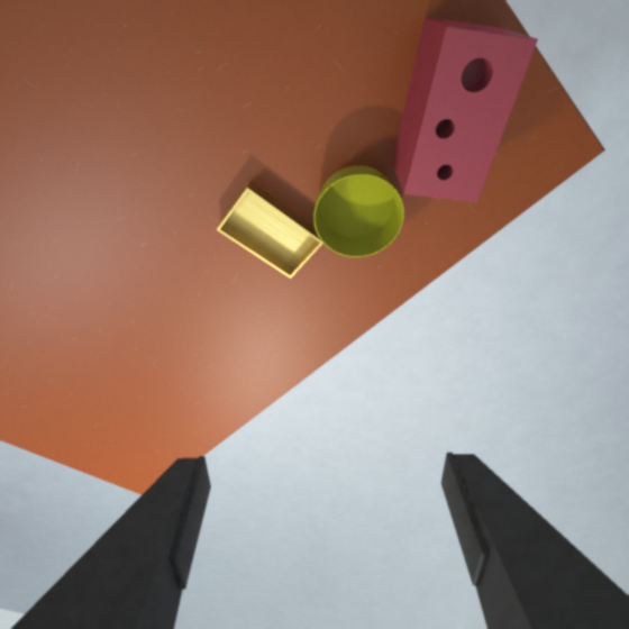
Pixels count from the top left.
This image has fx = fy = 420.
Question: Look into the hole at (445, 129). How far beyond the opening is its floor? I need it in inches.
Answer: 1.1

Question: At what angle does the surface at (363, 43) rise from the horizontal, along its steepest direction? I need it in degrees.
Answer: 0

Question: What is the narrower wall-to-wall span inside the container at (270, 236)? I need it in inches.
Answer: 2.0

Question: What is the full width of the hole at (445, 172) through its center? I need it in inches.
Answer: 0.5

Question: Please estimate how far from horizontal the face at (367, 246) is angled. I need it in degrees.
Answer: 84

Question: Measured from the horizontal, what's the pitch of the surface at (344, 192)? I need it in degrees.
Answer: 0

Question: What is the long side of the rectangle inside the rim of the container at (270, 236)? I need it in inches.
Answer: 3.5

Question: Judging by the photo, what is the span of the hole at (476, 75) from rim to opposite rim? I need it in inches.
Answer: 0.8

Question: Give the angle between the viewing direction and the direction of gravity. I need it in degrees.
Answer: 39

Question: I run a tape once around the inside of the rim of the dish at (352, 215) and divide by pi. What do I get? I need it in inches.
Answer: 3.2

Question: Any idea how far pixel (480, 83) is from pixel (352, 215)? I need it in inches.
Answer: 6.4

